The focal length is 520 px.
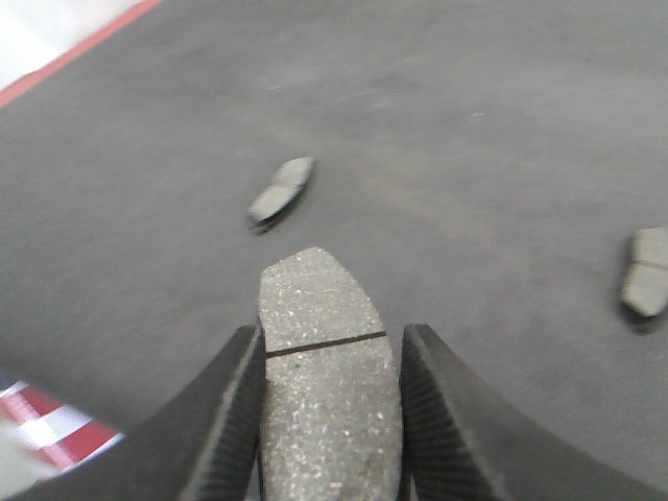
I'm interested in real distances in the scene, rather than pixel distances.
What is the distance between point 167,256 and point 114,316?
7.6 cm

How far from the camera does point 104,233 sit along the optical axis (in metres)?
0.545

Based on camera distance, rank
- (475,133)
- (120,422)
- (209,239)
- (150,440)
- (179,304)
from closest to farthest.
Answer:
1. (150,440)
2. (120,422)
3. (179,304)
4. (209,239)
5. (475,133)

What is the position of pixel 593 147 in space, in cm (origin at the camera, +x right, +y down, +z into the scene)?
(27.5, -9.1, 54.8)

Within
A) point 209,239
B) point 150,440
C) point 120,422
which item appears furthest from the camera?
point 209,239

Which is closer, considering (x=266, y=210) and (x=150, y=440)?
(x=150, y=440)

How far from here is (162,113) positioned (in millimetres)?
693

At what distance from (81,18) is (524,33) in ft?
2.382

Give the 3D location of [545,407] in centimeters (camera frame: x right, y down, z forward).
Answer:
(15.0, 12.3, 36.7)

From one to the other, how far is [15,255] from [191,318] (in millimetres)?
226

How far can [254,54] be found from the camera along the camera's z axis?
2.553 ft

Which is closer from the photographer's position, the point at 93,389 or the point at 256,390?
the point at 256,390

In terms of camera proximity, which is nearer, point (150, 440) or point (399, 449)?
point (150, 440)

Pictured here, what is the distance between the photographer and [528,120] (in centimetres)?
59.2

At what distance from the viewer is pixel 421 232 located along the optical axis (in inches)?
19.31

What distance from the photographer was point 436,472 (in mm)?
87

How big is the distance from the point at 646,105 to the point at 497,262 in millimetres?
300

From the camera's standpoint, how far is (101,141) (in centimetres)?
66.2

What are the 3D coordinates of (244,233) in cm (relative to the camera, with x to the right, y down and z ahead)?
(-8.9, 0.0, 52.0)

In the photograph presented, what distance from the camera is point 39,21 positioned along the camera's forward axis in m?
0.855

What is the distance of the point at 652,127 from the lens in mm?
559

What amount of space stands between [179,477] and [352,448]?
0.047 m

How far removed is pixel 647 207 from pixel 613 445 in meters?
0.240
